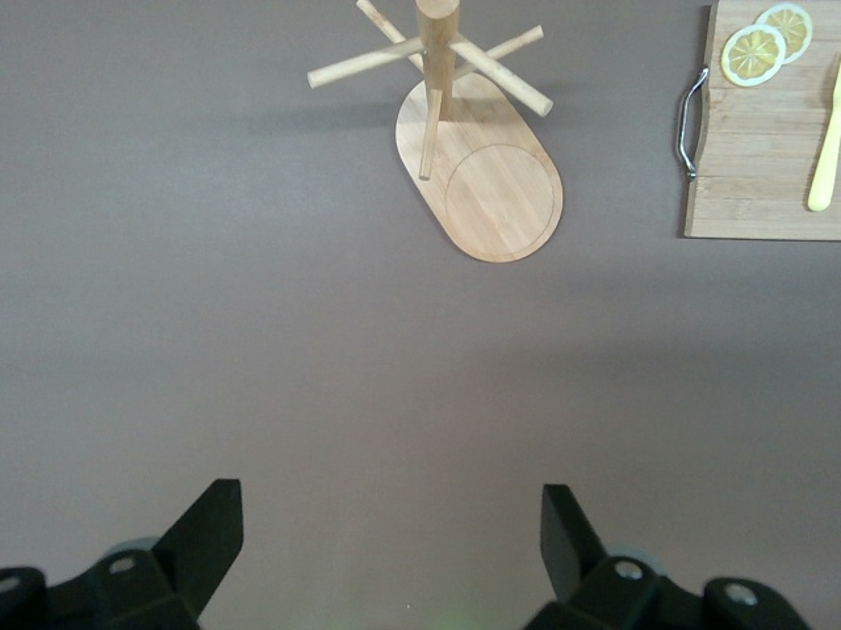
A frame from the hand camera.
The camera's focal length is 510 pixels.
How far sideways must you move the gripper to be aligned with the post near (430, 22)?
right by 1.3 centimeters
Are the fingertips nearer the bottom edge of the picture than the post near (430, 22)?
yes
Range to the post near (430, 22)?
28.1 centimeters
